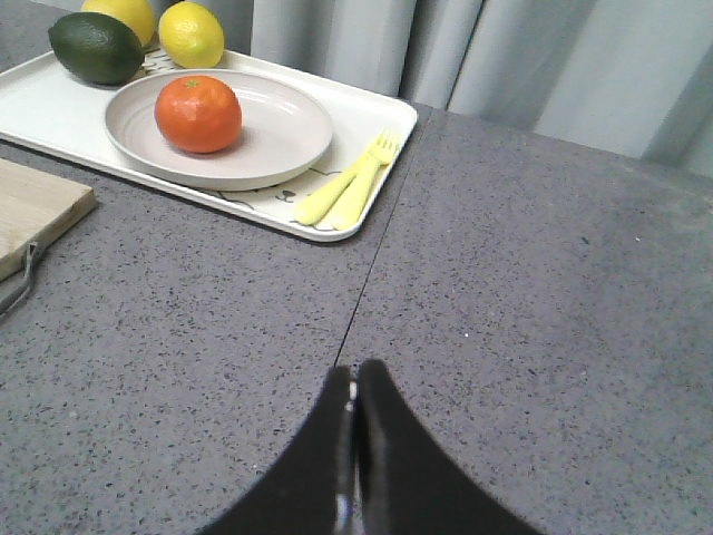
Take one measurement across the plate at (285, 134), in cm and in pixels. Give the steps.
True span ≈ 19.6 cm
Edge pixels: (106, 129), (331, 129)
Span in pixels = 331 - 106 = 225 px
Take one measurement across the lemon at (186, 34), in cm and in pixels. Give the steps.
True span ≈ 6.6 cm
Edge pixels: (158, 34), (223, 34)
Span in pixels = 223 - 158 = 65 px
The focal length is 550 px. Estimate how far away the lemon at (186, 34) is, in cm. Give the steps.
Distance = focal length · true span / span in pixels = 550 · 6.6 / 65 = 55.8 cm
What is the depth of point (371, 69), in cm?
64.4
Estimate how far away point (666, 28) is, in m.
0.55
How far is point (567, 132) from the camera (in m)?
0.65
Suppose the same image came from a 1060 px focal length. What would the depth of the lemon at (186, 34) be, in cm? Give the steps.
Distance = focal length · true span / span in pixels = 1060 · 6.6 / 65 = 107.6 cm
